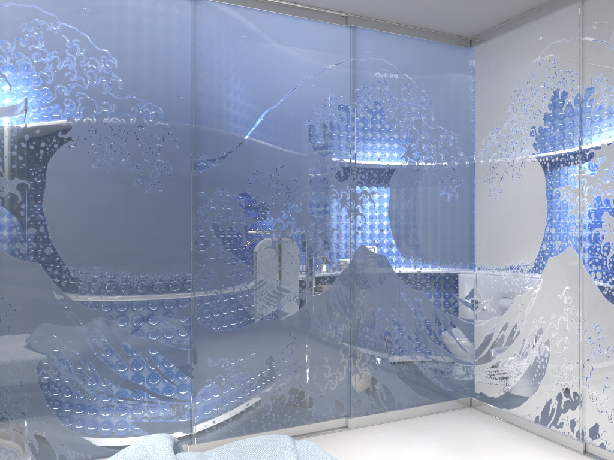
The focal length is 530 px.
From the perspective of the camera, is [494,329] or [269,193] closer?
[269,193]

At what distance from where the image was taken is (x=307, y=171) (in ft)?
11.2

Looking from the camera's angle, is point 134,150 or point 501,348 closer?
point 134,150

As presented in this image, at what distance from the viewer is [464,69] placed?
3.94m

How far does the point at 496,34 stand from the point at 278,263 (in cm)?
223

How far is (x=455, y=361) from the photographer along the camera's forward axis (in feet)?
12.8

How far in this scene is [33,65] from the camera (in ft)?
9.06

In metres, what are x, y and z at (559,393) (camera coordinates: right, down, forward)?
(1.55, 1.01, 3.27)

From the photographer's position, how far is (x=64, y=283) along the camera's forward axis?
2.82 metres

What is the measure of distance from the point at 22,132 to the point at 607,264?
3.26 metres

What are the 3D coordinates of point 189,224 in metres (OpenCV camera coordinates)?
(-0.69, -0.03, 3.11)

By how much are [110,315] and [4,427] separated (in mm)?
736

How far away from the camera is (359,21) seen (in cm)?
355

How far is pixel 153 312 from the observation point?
119 inches

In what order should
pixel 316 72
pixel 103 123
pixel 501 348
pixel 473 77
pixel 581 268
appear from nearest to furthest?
pixel 103 123 → pixel 581 268 → pixel 316 72 → pixel 501 348 → pixel 473 77

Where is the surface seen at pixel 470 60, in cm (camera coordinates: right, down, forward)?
(122, -127, 397)

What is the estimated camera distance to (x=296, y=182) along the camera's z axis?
3381 mm

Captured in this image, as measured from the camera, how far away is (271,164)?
3.31m

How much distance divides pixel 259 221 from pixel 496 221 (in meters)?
1.69

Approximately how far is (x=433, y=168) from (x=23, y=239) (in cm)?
265

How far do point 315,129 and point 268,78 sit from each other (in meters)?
0.44

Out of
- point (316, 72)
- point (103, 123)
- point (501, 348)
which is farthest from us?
point (501, 348)
